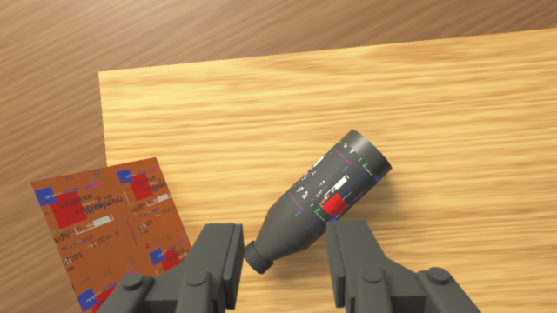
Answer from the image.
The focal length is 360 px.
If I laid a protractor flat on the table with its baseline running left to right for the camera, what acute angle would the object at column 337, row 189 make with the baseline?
roughly 44°
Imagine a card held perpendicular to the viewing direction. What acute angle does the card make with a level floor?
roughly 3°
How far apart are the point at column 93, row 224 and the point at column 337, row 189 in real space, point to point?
roughly 7.7 inches
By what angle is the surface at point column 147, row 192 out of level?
roughly 74°
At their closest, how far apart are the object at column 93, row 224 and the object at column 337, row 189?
roughly 2.2 inches
